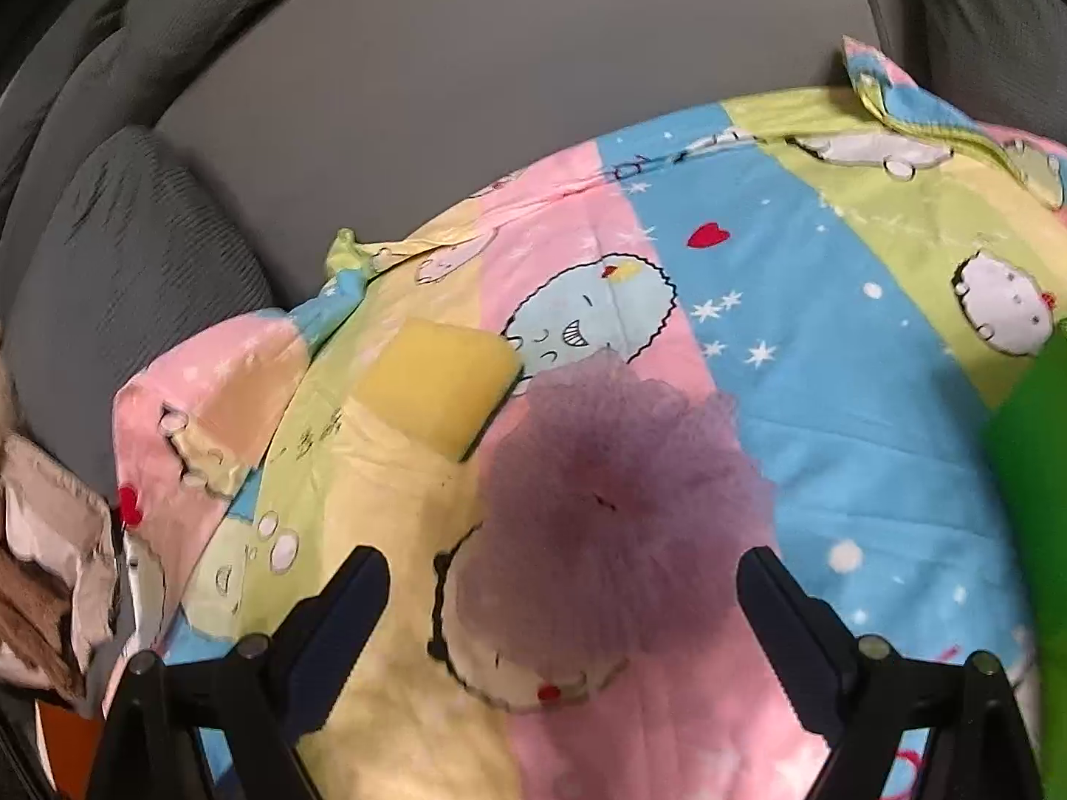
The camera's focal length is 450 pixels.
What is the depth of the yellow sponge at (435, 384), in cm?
24.6
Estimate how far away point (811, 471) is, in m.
0.16
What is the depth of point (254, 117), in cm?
29.1
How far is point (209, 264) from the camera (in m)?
0.29
